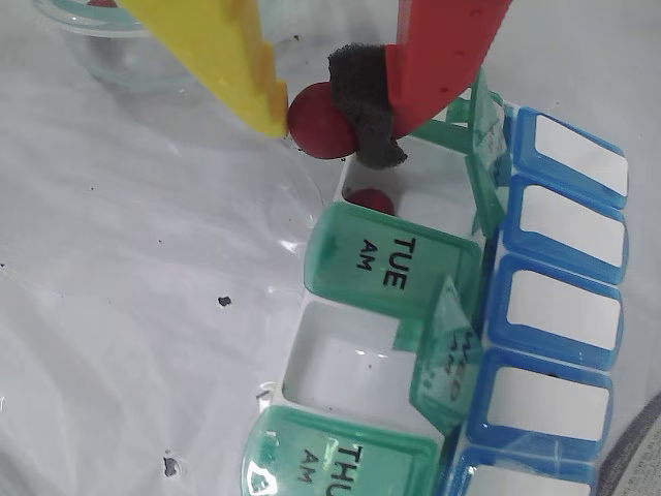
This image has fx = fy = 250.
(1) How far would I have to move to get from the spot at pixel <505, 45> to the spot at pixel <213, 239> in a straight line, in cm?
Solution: 19.1 centimeters
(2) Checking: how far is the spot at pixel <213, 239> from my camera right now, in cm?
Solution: 13.9 centimeters
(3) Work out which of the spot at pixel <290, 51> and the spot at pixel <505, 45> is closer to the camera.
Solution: the spot at pixel <505, 45>
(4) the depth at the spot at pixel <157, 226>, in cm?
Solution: 14.0 centimeters
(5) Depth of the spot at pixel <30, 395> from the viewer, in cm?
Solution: 12.3 centimeters
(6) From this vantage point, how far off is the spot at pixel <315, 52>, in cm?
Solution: 16.7 centimeters
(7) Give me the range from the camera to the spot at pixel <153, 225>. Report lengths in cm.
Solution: 14.0 centimeters
